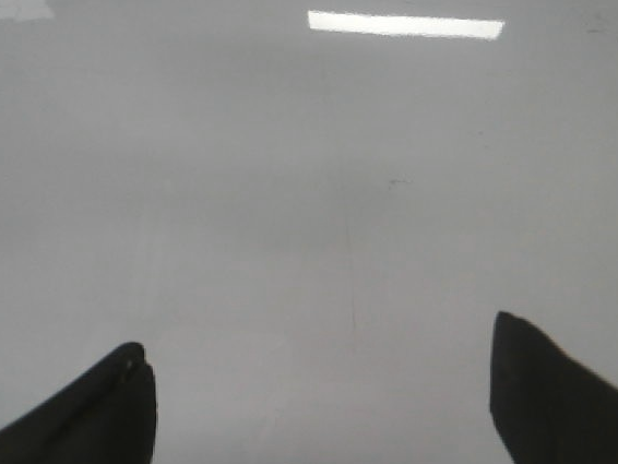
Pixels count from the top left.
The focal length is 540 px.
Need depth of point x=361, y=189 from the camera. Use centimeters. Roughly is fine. 32 centimeters or so.
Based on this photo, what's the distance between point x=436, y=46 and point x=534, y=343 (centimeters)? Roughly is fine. Roughly 22 centimeters in a straight line.
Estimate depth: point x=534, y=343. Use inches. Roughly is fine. 4 inches.
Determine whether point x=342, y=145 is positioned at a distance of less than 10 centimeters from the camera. No.
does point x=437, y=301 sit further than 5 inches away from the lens Yes.
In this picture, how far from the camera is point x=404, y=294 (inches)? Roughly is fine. Somewhere near 13 inches.
